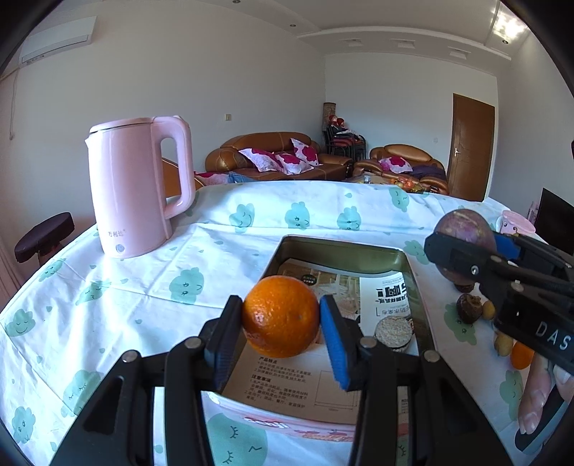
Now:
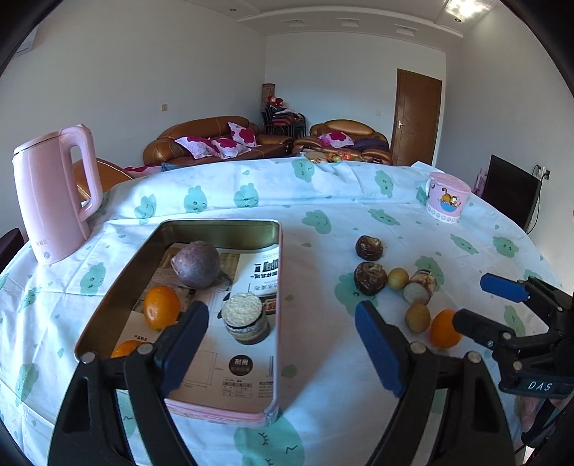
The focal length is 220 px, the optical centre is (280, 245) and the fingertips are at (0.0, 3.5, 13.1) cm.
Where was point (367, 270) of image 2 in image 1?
[470, 301]
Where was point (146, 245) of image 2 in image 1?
[273, 257]
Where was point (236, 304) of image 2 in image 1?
[388, 326]
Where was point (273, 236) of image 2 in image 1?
[396, 263]
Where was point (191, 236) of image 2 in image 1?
[309, 253]
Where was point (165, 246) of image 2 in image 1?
[281, 261]
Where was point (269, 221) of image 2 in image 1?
[392, 249]
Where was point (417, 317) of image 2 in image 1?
[505, 345]
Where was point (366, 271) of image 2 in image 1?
[469, 302]
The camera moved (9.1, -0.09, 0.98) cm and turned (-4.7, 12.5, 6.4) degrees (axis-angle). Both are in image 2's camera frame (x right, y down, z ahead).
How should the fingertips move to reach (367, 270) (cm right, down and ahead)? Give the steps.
Same point in image 1: (470, 301)
Lens distortion: too large to triangulate
Estimated depth ≈ 21.5 cm
Right of the camera ≈ 9.0 cm
Down from the camera ≈ 2.6 cm
Offset = (right, down, depth) - fingertips = (9.0, 2.6, 21.5) - (0.0, 3.5, 13.1) = (9.0, -0.9, 8.4) cm
Between the fingers? no
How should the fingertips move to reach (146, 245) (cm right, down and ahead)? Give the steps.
Same point in image 1: (273, 257)
Lens distortion: too large to triangulate
Estimated depth ≈ 20.6 cm
Right of the camera ≈ -14.5 cm
Down from the camera ≈ 0.0 cm
Offset = (right, down, depth) - fingertips = (-14.5, 0.0, 20.6) - (0.0, 3.5, 13.1) = (-14.5, -3.5, 7.5) cm
Between the fingers? no
